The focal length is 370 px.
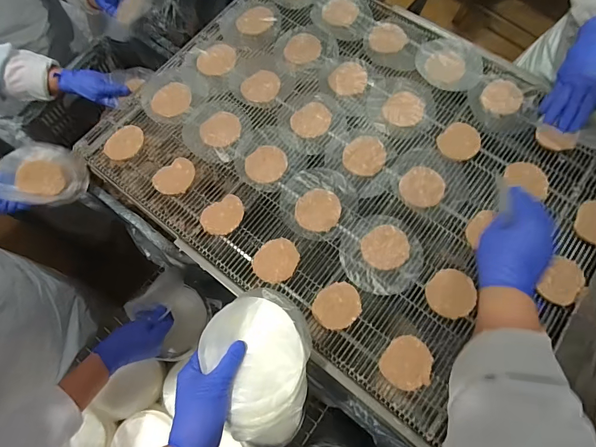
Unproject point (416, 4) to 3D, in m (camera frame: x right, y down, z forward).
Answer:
(0.604, -1.129, 1.948)

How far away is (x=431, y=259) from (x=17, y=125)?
848mm

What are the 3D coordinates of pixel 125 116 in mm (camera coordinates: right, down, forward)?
(-320, -198, 666)

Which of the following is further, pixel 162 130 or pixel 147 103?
pixel 162 130

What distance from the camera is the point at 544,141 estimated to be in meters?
0.65

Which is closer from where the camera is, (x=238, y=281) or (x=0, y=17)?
(x=238, y=281)

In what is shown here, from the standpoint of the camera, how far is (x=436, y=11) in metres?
2.08

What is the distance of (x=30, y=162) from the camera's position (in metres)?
0.62

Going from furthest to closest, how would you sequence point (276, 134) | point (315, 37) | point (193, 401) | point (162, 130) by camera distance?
point (162, 130)
point (315, 37)
point (276, 134)
point (193, 401)

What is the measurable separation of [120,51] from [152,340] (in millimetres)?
697

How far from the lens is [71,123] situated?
858 millimetres

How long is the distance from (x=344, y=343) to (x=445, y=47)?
57.4cm

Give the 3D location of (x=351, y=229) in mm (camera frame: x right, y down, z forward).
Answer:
(82, 9, 586)

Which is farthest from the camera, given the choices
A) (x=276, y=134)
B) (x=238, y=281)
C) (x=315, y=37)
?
(x=315, y=37)

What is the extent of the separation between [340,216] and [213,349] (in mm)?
279

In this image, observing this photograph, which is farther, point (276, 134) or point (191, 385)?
point (276, 134)

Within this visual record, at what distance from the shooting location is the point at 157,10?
868mm

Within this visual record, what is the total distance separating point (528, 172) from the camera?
2.042ft

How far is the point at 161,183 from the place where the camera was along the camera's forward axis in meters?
0.60

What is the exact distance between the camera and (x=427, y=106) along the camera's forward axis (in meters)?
0.67

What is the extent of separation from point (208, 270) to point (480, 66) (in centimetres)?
61.1

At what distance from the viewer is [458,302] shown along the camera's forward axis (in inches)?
21.37

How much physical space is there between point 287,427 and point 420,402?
25.8cm
